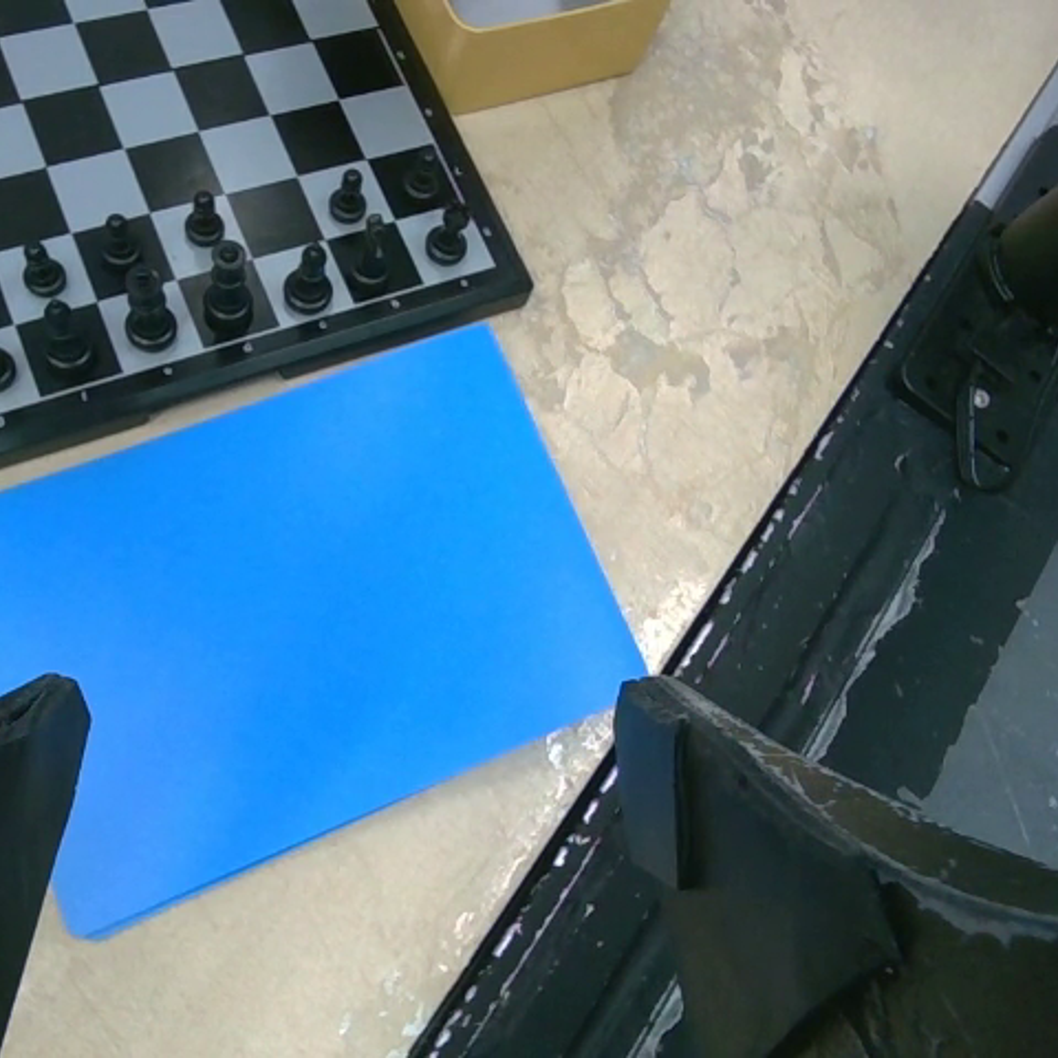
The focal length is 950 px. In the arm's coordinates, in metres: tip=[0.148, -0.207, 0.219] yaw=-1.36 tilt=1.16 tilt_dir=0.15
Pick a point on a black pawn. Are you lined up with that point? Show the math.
Black pawn: pixel (309, 285)
Going straight down, the gripper lands at: (298, 789)
Gap right in the image ≈ -0.005 m
Gap up in the image ≈ 0.188 m
Image right, in the arm's axes = (cos(yaw), sin(yaw)) = (cos(-1.36), sin(-1.36)) = (0.209, -0.978)
Image up, in the arm's axes = (-sin(yaw), cos(yaw)) = (0.978, 0.209)
Move = gap right × image right + gap up × image up = -0.005 × (0.209, -0.978) + 0.188 × (0.978, 0.209) = (0.183, 0.044) m
New position = tip + move = (0.148, -0.207) + (0.183, 0.044) = (0.331, -0.163) m
Distance to move = √(0.183² + 0.044²) = 0.188 m
Lined up (within 0.02 m)? 0.188 ≥ 0.02, so no
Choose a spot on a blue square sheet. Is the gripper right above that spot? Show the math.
Blue square sheet: pixel (309, 589)
Going straight down, the gripper lands at: (298, 789)
Gap right in the image ≈ 0.001 m
Gap up in the image ≈ 0.072 m
Image right, in the arm's axes = (cos(yaw), sin(yaw)) = (cos(-1.36), sin(-1.36)) = (0.209, -0.978)
Image up, in the arm's axes = (-sin(yaw), cos(yaw)) = (0.978, 0.209)
Move = gap right × image right + gap up × image up = 0.001 × (0.209, -0.978) + 0.072 × (0.978, 0.209) = (0.071, 0.014) m
New position = tip + move = (0.148, -0.207) + (0.071, 0.014) = (0.219, -0.193) m
Distance to move = √(0.071² + 0.014²) = 0.072 m
Lined up (within 0.02 m)? 0.072 ≥ 0.02, so no
